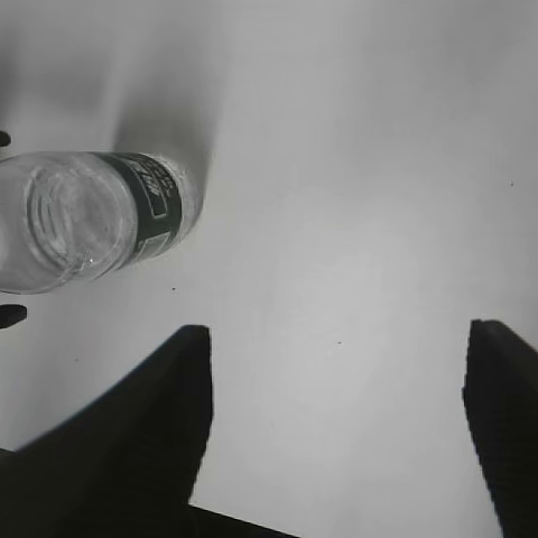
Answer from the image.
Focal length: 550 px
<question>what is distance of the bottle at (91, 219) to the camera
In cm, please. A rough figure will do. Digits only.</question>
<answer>22</answer>
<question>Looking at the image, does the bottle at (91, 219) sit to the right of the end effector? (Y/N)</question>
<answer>N</answer>
